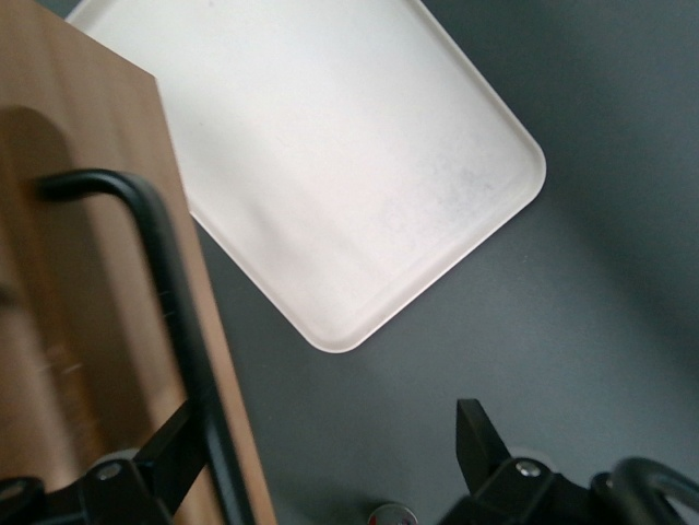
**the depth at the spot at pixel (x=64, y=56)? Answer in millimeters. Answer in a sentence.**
The camera sees the spot at pixel (x=64, y=56) at a depth of 148 mm.

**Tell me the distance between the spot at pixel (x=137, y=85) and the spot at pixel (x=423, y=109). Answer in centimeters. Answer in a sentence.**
The real-world distance between the spot at pixel (x=137, y=85) and the spot at pixel (x=423, y=109) is approximately 24.4 cm.

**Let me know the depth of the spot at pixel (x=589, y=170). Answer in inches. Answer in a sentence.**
The estimated depth of the spot at pixel (x=589, y=170) from the camera is 14.6 in.

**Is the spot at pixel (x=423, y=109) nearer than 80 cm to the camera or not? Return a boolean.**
true

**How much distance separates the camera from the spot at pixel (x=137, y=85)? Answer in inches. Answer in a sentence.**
The spot at pixel (x=137, y=85) appears at a camera distance of 7.6 in.

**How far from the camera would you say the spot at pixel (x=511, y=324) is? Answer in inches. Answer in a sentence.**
Looking through the camera, the spot at pixel (x=511, y=324) is about 15.7 in away.

